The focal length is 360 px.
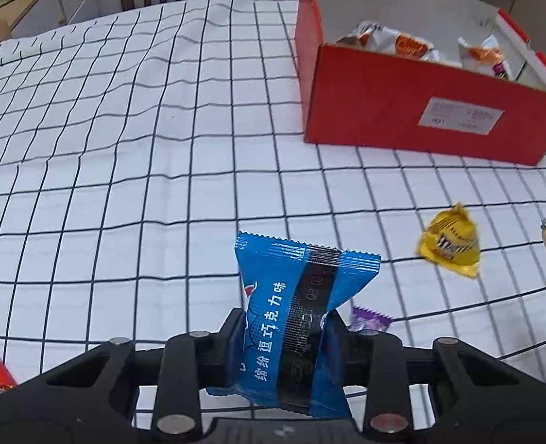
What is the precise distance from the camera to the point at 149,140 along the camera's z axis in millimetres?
321

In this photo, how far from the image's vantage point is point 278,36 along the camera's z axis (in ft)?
1.448

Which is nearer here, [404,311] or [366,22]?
[404,311]

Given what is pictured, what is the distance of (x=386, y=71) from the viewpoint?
9.90 inches

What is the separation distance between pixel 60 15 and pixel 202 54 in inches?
23.58

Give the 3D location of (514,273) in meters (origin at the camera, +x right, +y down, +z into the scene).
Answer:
(0.208, 0.044, 0.262)

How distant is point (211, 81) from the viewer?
0.378 meters

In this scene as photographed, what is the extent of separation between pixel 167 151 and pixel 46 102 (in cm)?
20.0

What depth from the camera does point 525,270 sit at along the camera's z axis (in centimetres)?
26.3

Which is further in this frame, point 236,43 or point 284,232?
point 236,43

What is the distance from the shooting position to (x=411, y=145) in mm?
324

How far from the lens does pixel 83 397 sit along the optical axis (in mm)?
60

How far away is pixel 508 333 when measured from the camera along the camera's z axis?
23.2cm

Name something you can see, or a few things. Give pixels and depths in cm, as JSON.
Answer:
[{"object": "dining table", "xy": [103, 139], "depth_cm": 32.3}]

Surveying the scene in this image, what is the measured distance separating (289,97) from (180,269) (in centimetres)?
21.6

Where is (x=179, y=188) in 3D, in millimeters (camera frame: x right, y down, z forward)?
(-77, -28, 293)

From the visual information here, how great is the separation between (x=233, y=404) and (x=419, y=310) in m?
0.145

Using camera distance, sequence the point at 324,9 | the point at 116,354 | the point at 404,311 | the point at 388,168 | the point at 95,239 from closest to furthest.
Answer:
1. the point at 116,354
2. the point at 404,311
3. the point at 95,239
4. the point at 388,168
5. the point at 324,9
